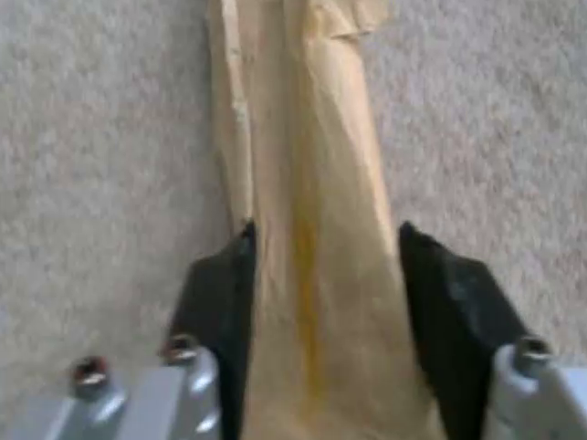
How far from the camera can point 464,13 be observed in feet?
0.916

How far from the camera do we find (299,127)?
5.55 inches

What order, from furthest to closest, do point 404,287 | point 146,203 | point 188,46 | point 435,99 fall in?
point 435,99
point 188,46
point 146,203
point 404,287

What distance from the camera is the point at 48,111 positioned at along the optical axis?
159 millimetres

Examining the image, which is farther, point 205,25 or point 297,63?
point 205,25

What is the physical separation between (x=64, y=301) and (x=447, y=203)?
0.173m

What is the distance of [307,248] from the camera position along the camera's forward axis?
0.446 feet

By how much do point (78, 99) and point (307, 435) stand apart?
0.397 ft

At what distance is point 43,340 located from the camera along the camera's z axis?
13.5cm

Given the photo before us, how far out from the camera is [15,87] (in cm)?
15.7

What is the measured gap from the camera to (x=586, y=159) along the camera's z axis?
11.17 inches

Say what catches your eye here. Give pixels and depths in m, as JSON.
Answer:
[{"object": "paper bag", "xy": [308, 116], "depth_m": 0.139}]

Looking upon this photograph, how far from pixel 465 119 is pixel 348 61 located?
0.134 metres

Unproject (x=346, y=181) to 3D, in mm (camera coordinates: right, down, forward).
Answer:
(16, -8, 132)

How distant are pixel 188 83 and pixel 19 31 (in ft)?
0.200

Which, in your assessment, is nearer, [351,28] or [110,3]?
[351,28]

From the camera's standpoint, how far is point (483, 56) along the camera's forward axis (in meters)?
0.274

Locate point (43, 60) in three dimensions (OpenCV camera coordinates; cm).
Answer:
(-9.1, -4.3, 16.4)
